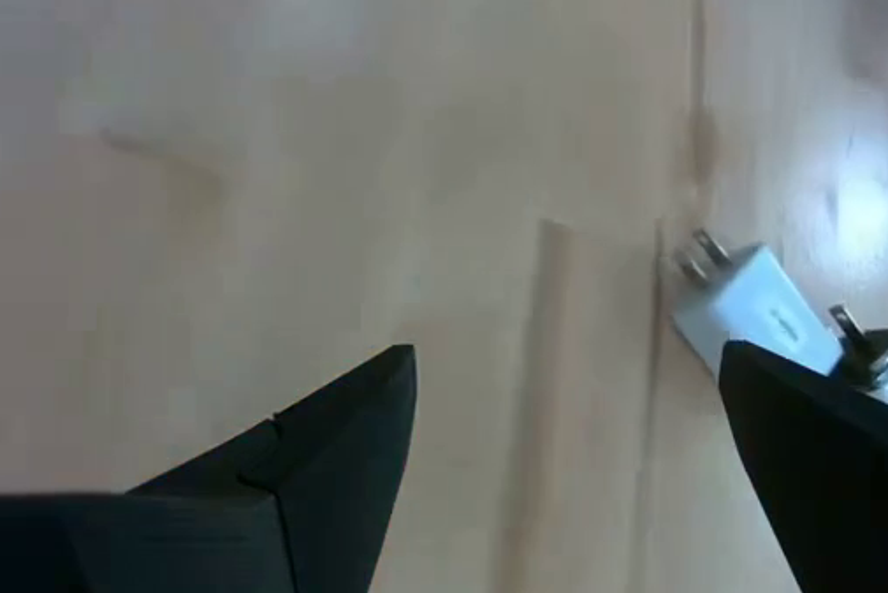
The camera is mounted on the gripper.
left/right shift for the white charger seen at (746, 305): 6 cm right
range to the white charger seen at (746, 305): 18 cm
